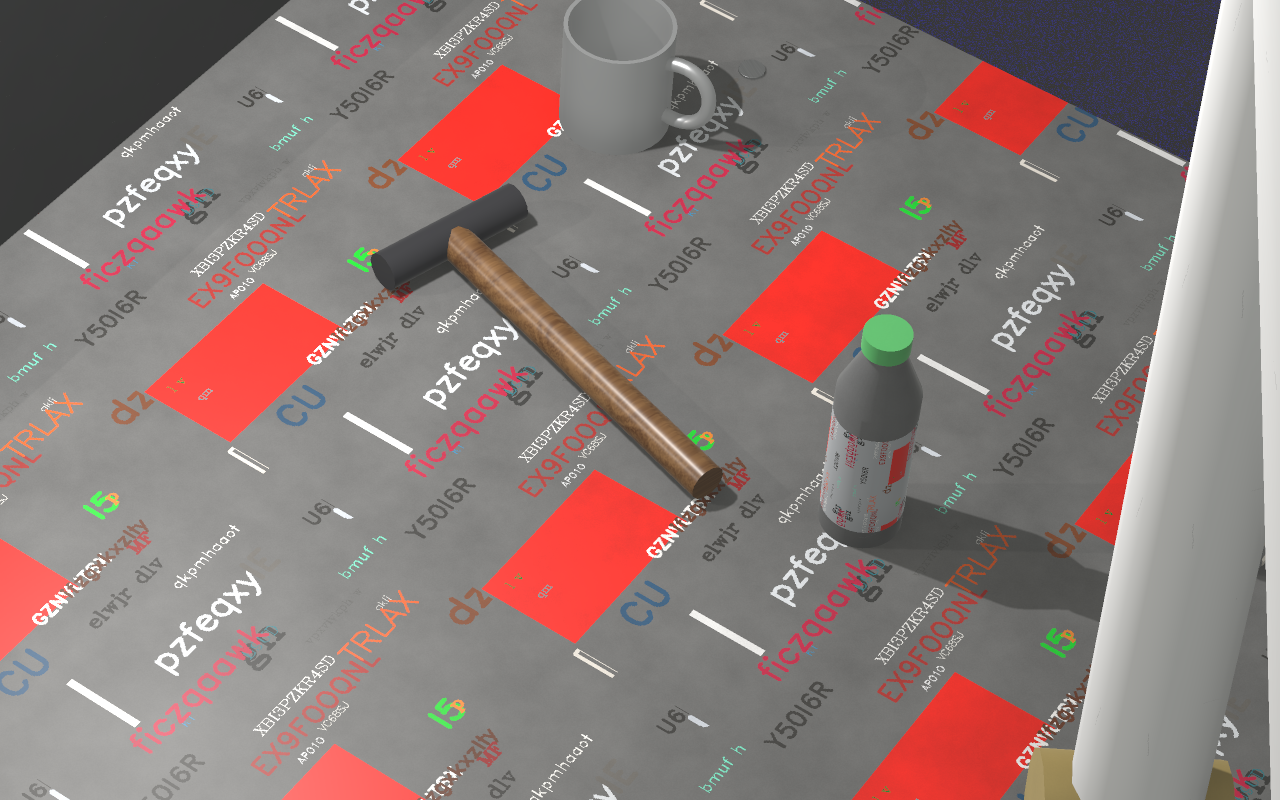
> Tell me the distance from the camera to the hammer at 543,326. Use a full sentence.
The hammer at 543,326 lies at roughly 2.27 metres from the camera.
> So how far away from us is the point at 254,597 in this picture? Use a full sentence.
From the viewpoint of this photo, the point at 254,597 is 2.14 metres away.
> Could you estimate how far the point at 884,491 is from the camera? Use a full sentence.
Relative to the camera, the point at 884,491 sits at a depth of 2.15 metres.
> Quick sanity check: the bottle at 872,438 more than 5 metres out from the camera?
No
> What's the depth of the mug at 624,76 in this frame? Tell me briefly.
The depth of the mug at 624,76 is 2.36 metres.
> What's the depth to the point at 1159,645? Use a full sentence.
The camera's distance to the point at 1159,645 comes out to 1.70 metres.
